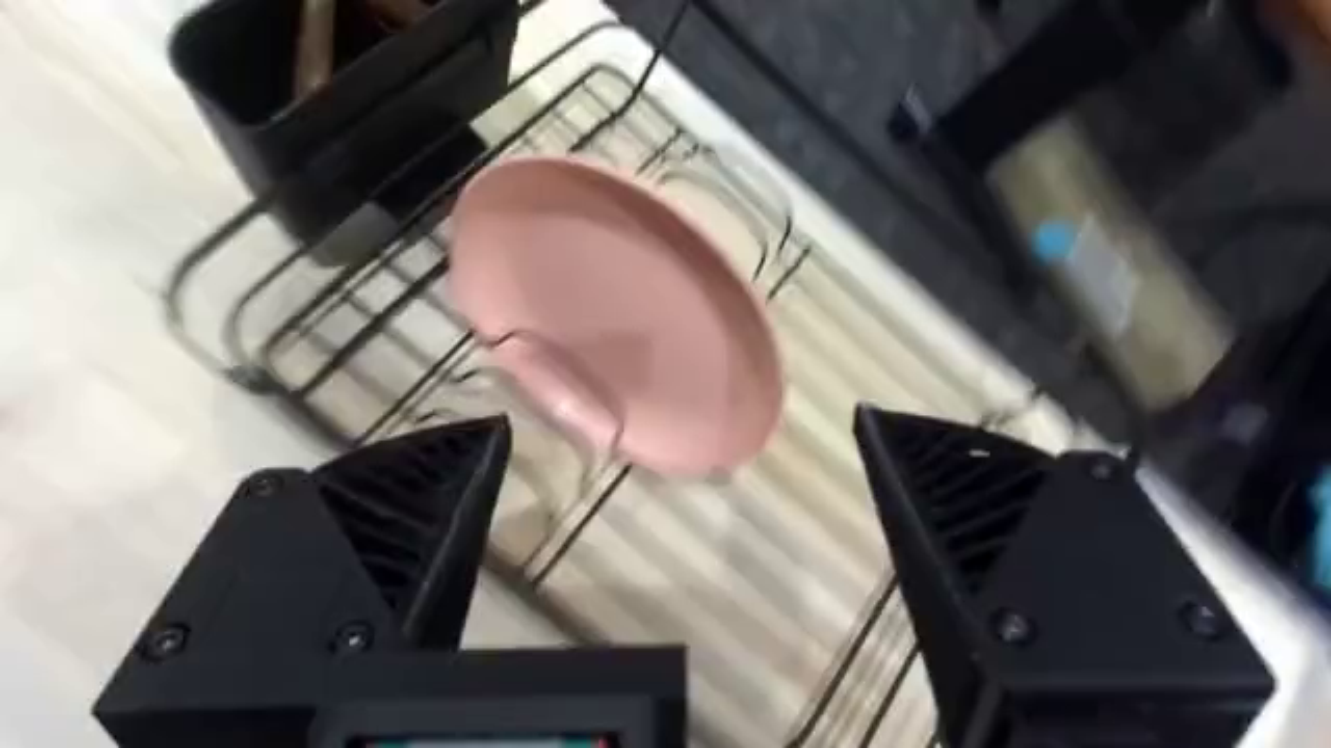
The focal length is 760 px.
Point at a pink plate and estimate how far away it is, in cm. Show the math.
Position in the image: (604, 314)
Opposite edges: (477, 177), (753, 453)
Size in the image = √((753 − 477)² + (453 − 177)²) = 390 px
Physical size ≈ 19.0 cm
Distance = focal length × physical size / size in the image = 760 × 19.0 / 390 = 37.0 cm
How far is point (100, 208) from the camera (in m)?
0.37
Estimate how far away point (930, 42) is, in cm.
209.7
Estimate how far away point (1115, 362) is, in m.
1.74
